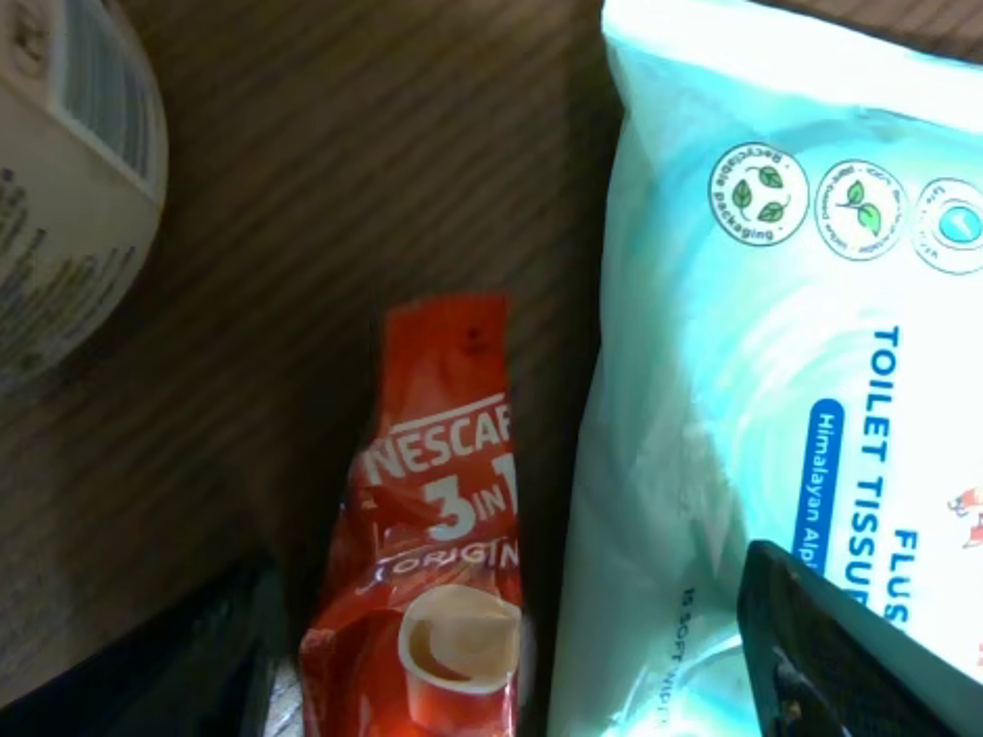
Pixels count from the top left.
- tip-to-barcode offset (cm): 3.7 to the left / 6.7 up / 0.3 back
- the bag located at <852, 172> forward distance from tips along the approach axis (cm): 2.5
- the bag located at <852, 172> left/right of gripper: right
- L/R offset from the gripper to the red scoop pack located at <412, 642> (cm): 0.9 to the left
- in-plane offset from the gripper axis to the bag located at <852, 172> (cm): 5.0 to the right / 5.6 up
